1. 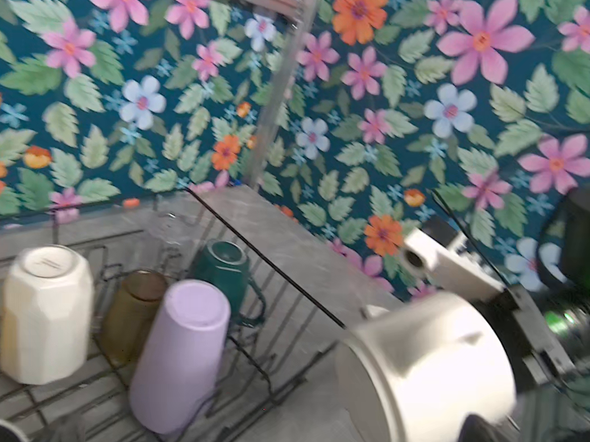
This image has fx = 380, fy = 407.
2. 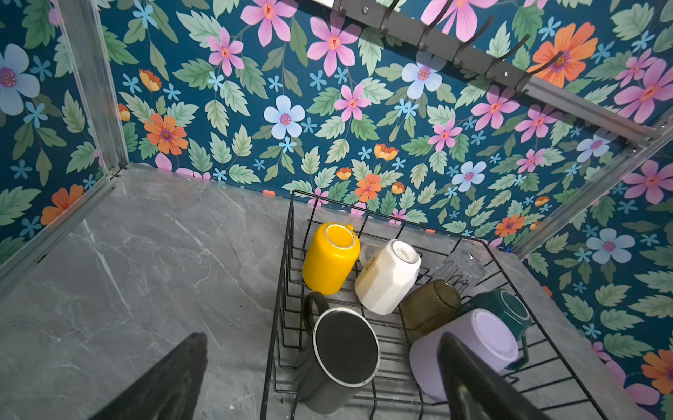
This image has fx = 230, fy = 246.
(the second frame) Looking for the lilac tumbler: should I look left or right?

right

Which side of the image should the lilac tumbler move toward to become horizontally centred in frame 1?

right

